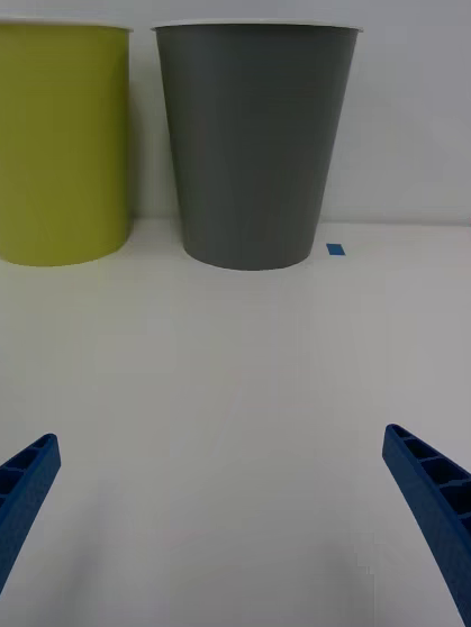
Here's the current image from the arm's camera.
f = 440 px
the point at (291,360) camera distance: 34.0 cm
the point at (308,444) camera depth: 26.6 cm
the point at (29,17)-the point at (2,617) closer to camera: The point at (2,617)
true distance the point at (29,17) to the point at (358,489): 58.8 cm
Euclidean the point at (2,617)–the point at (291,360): 23.2 cm
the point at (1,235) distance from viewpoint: 46.6 cm
